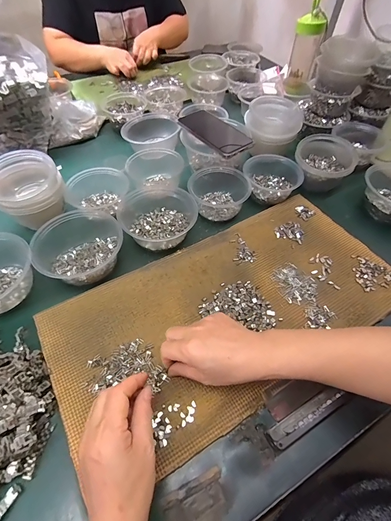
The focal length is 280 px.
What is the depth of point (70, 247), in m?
0.43
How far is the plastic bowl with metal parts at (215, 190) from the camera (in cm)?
53.8
